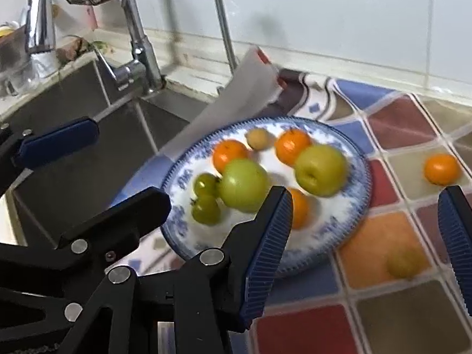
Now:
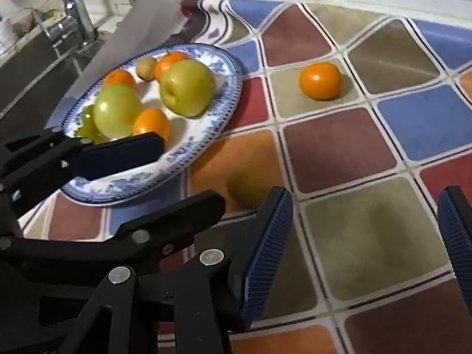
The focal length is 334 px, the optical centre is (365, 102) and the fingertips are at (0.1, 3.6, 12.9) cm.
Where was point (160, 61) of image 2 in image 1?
[280, 138]
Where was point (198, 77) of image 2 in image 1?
[338, 163]
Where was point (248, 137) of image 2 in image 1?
[386, 218]
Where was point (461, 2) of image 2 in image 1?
out of view
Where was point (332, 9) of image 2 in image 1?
[441, 103]
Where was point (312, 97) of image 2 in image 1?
[433, 182]
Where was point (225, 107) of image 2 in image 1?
[361, 190]
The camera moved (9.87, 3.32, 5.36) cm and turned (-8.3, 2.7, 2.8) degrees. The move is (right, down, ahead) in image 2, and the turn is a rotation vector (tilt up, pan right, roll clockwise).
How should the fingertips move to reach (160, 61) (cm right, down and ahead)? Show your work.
Same point in image 1: (280, 138)
Lens distortion: too large to triangulate
Depth by eye ≈ 27.9 cm
Right of the camera ≈ -19.9 cm
Down from the camera ≈ -4.0 cm
Offset = (right, down, depth) - fingertips = (-19.9, -4.0, 27.9) - (0.1, 3.6, 12.9) = (-20.0, -7.6, 15.0) cm
Between the fingers? no
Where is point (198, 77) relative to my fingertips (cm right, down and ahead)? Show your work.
Same point in image 1: (338, 163)
Lens distortion: too large to triangulate
Depth by eye ≈ 24.6 cm
Right of the camera ≈ -13.5 cm
Down from the camera ≈ -2.1 cm
Offset = (right, down, depth) - fingertips = (-13.5, -2.1, 24.6) - (0.1, 3.6, 12.9) = (-13.6, -5.7, 11.7) cm
Between the fingers? no
